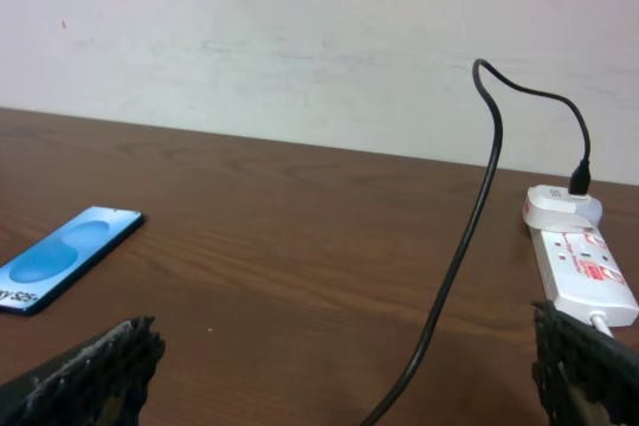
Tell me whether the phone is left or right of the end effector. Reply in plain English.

Left, I think.

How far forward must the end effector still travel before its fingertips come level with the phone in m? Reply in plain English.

The phone is 0.21m ahead.

